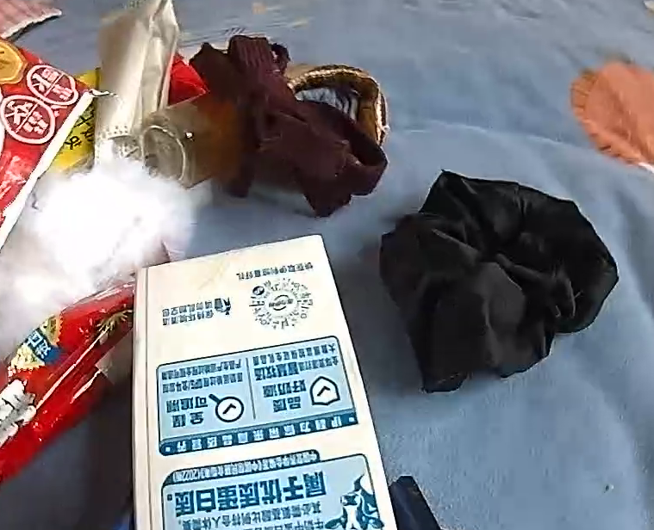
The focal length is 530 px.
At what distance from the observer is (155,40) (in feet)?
0.704

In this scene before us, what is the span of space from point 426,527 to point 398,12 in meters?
0.450

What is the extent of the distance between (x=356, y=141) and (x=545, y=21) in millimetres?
339

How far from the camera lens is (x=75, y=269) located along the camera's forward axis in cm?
16.3

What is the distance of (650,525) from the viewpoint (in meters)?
0.112

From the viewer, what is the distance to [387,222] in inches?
7.88

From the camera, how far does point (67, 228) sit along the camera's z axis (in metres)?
0.158

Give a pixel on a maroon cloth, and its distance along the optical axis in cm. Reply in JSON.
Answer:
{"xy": [293, 134], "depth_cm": 18.2}

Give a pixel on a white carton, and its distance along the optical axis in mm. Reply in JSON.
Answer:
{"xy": [267, 470], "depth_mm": 99}

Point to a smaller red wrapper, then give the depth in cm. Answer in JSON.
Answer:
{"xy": [34, 392], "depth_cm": 13.6}

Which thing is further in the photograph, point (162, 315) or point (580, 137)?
point (580, 137)

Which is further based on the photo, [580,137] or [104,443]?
[580,137]

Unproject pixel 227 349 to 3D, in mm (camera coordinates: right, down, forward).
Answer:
(-23, 19, 118)

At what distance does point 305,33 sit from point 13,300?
1.093 ft

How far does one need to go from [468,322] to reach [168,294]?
7.6 cm

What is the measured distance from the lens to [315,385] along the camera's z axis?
111 mm

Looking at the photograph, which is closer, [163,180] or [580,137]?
[163,180]

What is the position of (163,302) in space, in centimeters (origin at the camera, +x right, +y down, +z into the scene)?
(-4.1, 0.9, 12.8)

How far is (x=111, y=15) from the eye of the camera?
0.626 meters

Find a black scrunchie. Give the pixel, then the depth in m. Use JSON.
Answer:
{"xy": [500, 280], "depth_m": 0.135}

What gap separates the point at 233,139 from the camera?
20.3 cm
